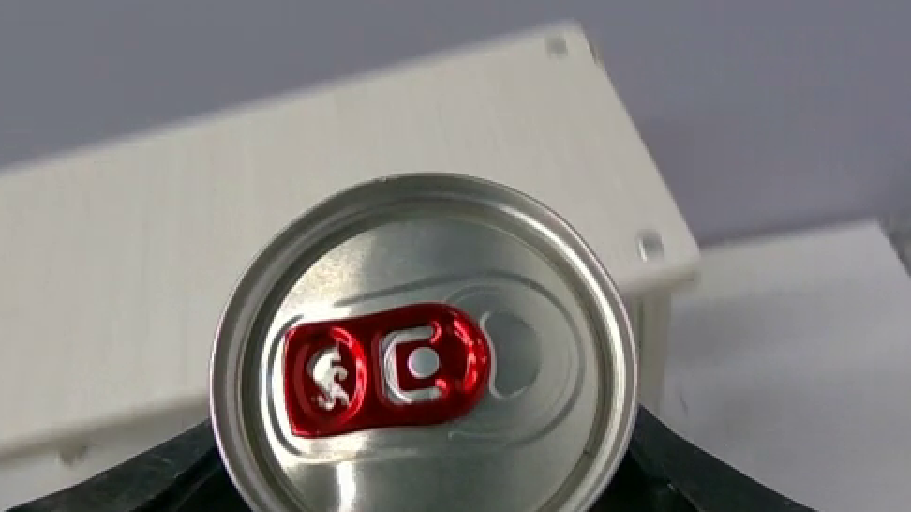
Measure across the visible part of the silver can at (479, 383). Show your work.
True size ≈ 5.4 cm
Edge pixels: (210, 383), (636, 383)
Size in pixels = 636 − 210 = 426 px
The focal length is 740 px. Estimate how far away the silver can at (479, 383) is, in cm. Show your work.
Depth = focal length × true size / size in pixels = 740 × 5.4 / 426 = 9.4 cm
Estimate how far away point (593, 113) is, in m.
0.383
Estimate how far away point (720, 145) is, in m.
0.675
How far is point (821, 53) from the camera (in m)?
0.604
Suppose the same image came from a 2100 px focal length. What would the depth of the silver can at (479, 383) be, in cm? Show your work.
Depth = focal length × true size / size in pixels = 2100 × 5.4 / 426 = 26.6 cm
